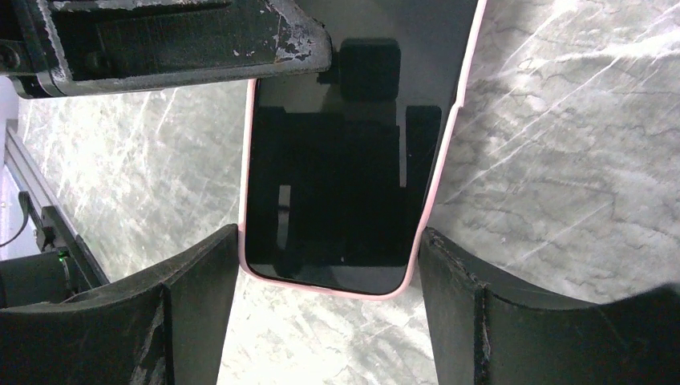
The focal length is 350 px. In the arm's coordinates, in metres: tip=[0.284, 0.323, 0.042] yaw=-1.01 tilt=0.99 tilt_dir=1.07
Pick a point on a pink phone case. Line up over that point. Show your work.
Pink phone case: pixel (315, 289)
Spot straight below the gripper: (332, 234)
Gap right in the picture ≈ -0.004 m
Gap up in the picture ≈ -0.023 m
Picture right, in the arm's axes = (cos(yaw), sin(yaw)) = (cos(-1.01), sin(-1.01)) = (0.532, -0.847)
Picture up, in the arm's axes = (-sin(yaw), cos(yaw)) = (0.847, 0.532)
Move = gap right × picture right + gap up × picture up = -0.004 × (0.532, -0.847) + (-0.023) × (0.847, 0.532) = (-0.022, -0.009) m
Goal = tip + move = (0.284, 0.323) + (-0.022, -0.009) = (0.262, 0.314) m
Length of the move = √((-0.022)² + (-0.009)²) = 0.024 m
Lined up before moving (within 0.02 m)? 0.024 ≥ 0.02, so no
